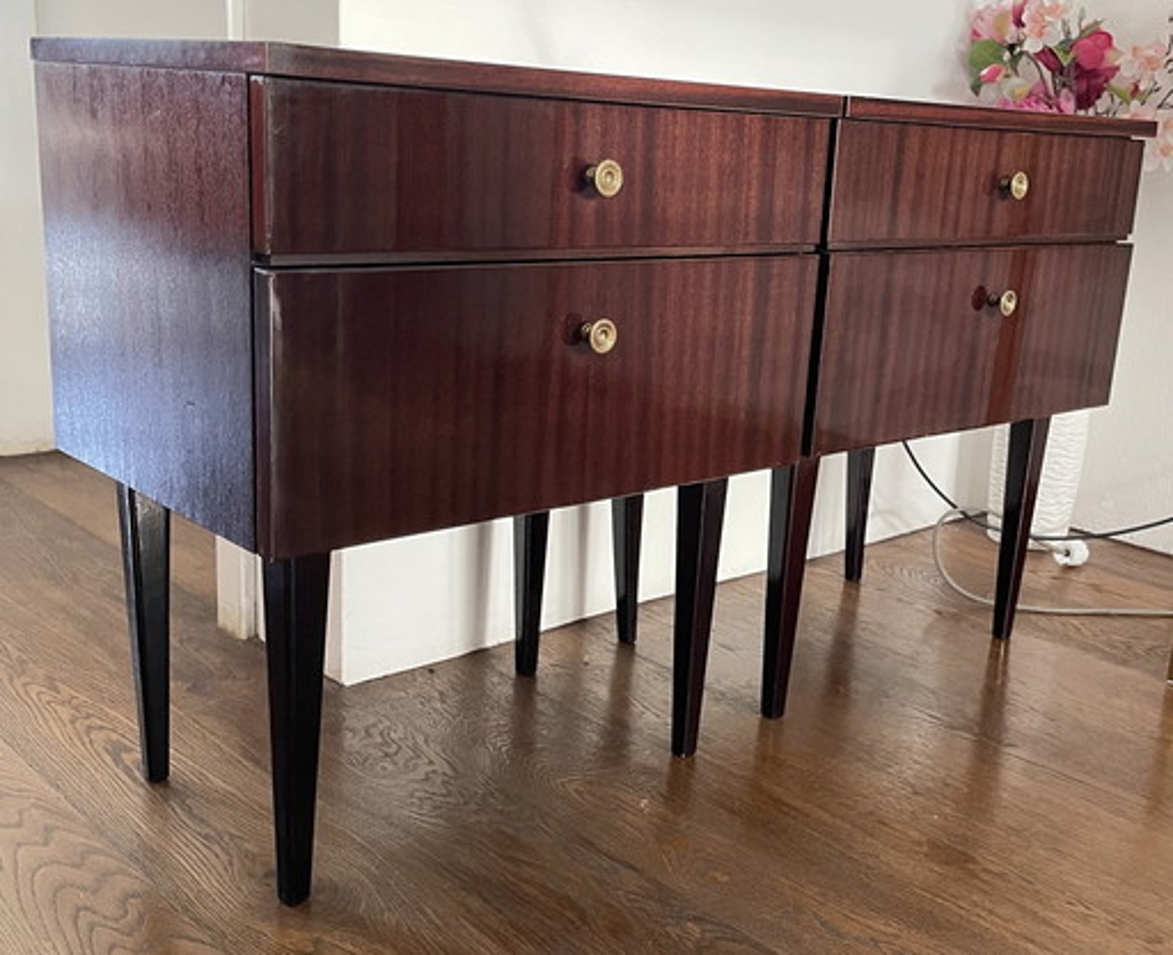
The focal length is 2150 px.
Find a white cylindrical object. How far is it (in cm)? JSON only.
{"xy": [1050, 479], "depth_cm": 291.9}
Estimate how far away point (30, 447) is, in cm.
332.9
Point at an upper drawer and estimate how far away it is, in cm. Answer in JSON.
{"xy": [523, 177], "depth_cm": 174.3}
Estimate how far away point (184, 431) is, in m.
1.734
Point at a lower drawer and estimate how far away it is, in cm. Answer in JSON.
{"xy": [514, 390], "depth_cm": 178.0}
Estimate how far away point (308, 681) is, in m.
1.768
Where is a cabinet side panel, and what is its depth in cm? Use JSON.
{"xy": [152, 285], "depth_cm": 173.9}
